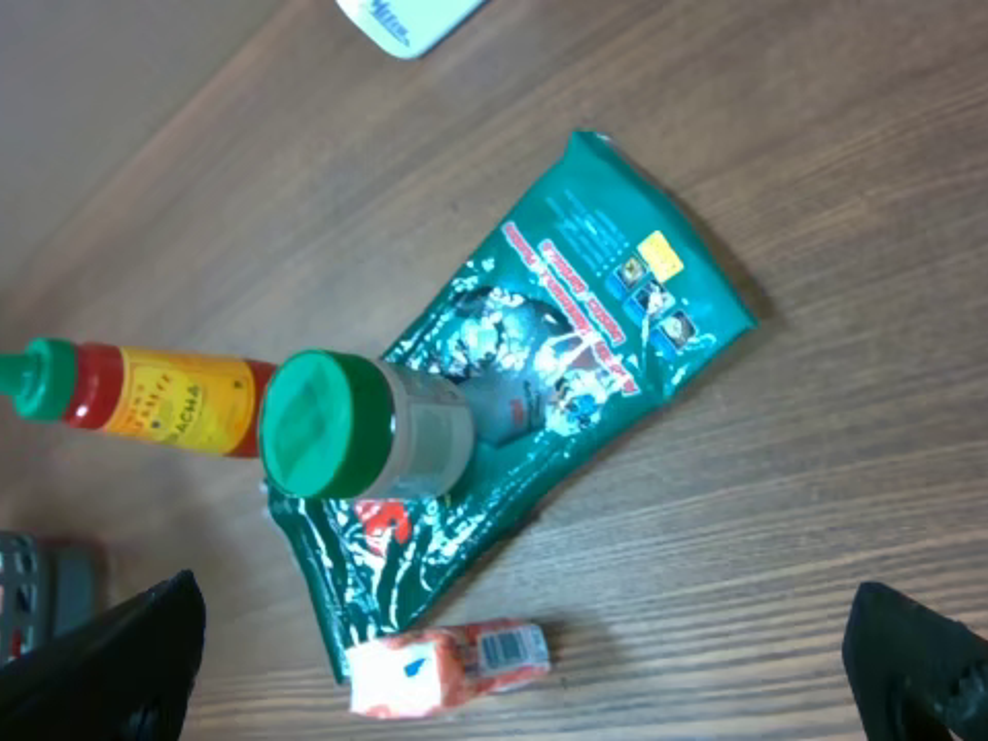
> Name the horizontal side of the gripper, as seen in the picture, where the small red-silver packet is.
left
> In the photo, do the fingertips sit to the right or to the left of the green pouch?
left
> To move toward the small red-silver packet, should the gripper go up or down in the image?
down
